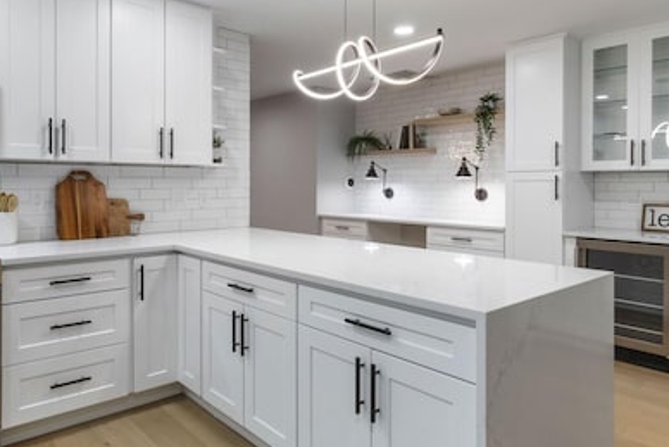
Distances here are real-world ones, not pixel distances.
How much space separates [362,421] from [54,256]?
5.38ft

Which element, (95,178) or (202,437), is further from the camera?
(95,178)

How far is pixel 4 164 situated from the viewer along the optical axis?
2664 mm

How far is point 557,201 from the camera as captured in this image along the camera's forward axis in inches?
166

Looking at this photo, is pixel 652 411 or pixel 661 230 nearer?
pixel 652 411

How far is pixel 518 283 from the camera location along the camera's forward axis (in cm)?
183

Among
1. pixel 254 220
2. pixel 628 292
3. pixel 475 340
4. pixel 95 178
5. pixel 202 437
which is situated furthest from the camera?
pixel 254 220

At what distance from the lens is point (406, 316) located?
5.38 ft

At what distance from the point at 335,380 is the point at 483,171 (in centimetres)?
380

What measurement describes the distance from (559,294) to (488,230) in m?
2.94

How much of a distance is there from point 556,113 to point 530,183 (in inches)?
23.2

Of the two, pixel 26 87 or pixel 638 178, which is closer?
pixel 26 87

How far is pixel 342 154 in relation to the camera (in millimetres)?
6316

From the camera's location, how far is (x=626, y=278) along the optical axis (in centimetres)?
403

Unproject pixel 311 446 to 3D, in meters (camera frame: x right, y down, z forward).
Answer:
(-0.10, 0.88, 2.01)

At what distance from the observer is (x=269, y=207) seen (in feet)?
22.1

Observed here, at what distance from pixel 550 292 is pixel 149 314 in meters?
2.02

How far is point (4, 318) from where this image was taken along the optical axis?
7.19 feet

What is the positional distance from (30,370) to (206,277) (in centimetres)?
96

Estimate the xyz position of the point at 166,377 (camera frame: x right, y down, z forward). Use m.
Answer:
(-0.98, 0.88, 2.80)

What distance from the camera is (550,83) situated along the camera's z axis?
13.8 feet

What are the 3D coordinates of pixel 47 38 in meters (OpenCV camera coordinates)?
(-1.61, -1.03, 2.57)

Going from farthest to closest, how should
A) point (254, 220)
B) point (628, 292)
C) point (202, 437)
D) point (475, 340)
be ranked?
point (254, 220) → point (628, 292) → point (202, 437) → point (475, 340)
